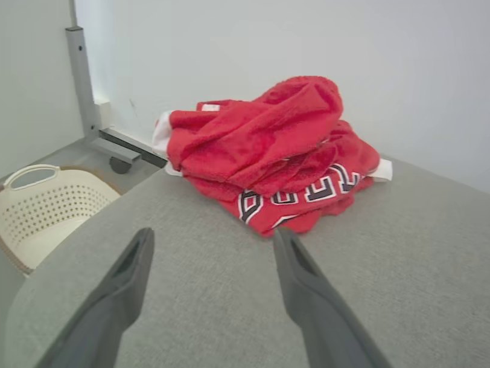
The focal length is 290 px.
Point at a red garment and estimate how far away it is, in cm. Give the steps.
Location: (267, 153)
Edges: (204, 194), (342, 108)
Apparent size = √((342 − 204)² + (194 − 108)²) = 163 px
Physical size ≈ 15.4 cm
Distance from the camera = focal length × physical size ÷ apparent size = 290 × 15.4 ÷ 163 = 27.4 cm
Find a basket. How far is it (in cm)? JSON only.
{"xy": [34, 213], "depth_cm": 67.4}
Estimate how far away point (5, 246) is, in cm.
55.7
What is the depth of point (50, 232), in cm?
70.5
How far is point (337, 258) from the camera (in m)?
0.269
